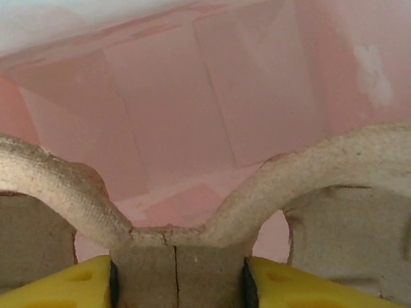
Guess how far the surface at 24,296 is from the lens. Measure in cm. Reply in plain English. Answer: The surface at 24,296 sits about 6.9cm away.
Distance of the pulp cup carrier located at 178,283 from camera < 20cm? Answer yes or no. Answer: yes
In this picture, how far from the camera is the surface at 361,137 in cm? Reply in plain English. Answer: Roughly 8.2cm from the viewpoint.
farther from camera: the surface at 302,303 or the surface at 27,274? Reply in plain English. Answer: I think the surface at 27,274.
How far away does the surface at 383,236 sit from the point where this was shot in cm? Reply in plain English. Answer: Close to 10.2cm.
Could you check if the surface at 232,301 is closer to the camera than 6.6cm? Answer yes or no. Answer: no
Work out how far the surface at 82,211 is from the camera's viewpoint. Measure in cm. Reply in plain English. Answer: The depth is 7.8cm.
What is the direct line distance between the surface at 27,274 and the pulp cup carrier located at 178,283 in cm? Reply in plain English. Answer: Around 4.8cm.
